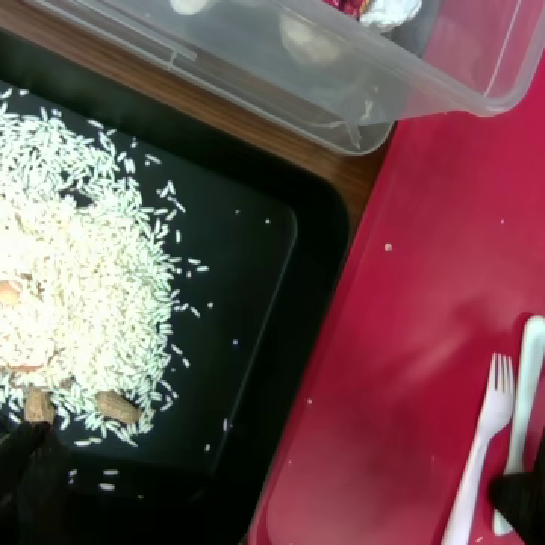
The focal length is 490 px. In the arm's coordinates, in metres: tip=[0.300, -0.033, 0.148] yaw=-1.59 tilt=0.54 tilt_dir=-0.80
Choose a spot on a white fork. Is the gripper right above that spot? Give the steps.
White fork: at (498, 401)
Spot straight below the gripper: (174, 318)
Offset right in the image ≈ 0.210 m
Offset up in the image ≈ -0.069 m
Image right, in the arm's axes = (cos(yaw), sin(yaw)) = (cos(-1.59), sin(-1.59)) = (-0.019, -1.000)
Image up, in the arm's axes = (-sin(yaw), cos(yaw)) = (1.000, -0.019)
Move = offset right × image right + offset up × image up = 0.210 × (-0.019, -1.000) + (-0.069) × (1.000, -0.019) = (-0.073, -0.209) m
New position = tip + move = (0.300, -0.033) + (-0.073, -0.209) = (0.227, -0.242) m
Distance to move = √((-0.073)² + (-0.209)²) = 0.221 m
Lined up (within 0.02 m)? 0.221 ≥ 0.02, so no
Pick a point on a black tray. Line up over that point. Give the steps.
Black tray: at (262, 226)
Spot straight below the gripper: (174, 318)
Offset right in the image ≈ 0.044 m
Offset up in the image ≈ 0.045 m
Image right, in the arm's axes = (cos(yaw), sin(yaw)) = (cos(-1.59), sin(-1.59)) = (-0.019, -1.000)
Image up, in the arm's axes = (-sin(yaw), cos(yaw)) = (1.000, -0.019)
Move = offset right × image right + offset up × image up = 0.044 × (-0.019, -1.000) + 0.045 × (1.000, -0.019) = (0.044, -0.045) m
New position = tip + move = (0.300, -0.033) + (0.044, -0.045) = (0.344, -0.078) m
Distance to move = √(0.044² + (-0.045)²) = 0.063 m
Lined up to begin with (within 0.02 m)? 0.063 ≥ 0.02, so no
